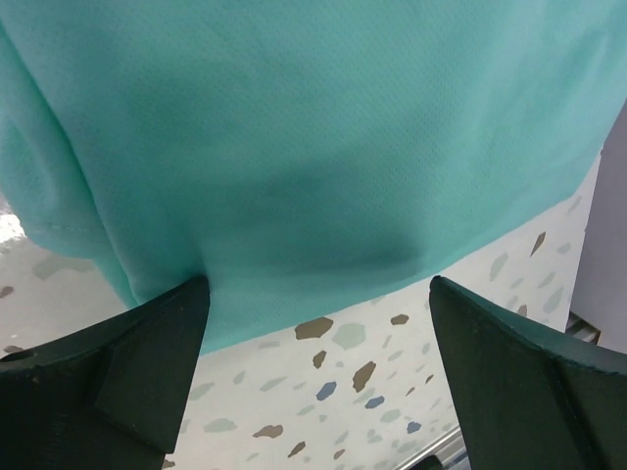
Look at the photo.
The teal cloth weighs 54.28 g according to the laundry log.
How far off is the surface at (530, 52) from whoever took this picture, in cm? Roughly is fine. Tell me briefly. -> 15 cm or so.
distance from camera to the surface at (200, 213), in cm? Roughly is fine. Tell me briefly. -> 13 cm from the camera.
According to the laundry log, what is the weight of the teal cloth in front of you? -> 54.28 g
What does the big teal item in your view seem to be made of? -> Soft woven or knitted fabric
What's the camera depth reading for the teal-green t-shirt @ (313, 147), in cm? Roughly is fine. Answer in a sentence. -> The depth is 13 cm.
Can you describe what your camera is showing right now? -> A teal piece of cloth, possibly a garment, fills most of the view and lies on a white surface with brown, grey and bluish speckles. Two dark gripper fingers reach in from the bottom corners, and there is a plain greyish area with a metallic edge at the right.
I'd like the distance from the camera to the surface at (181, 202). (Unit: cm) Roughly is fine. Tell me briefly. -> About 13 cm from the camera.
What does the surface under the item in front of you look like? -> White with scattered speckles, like terrazzo
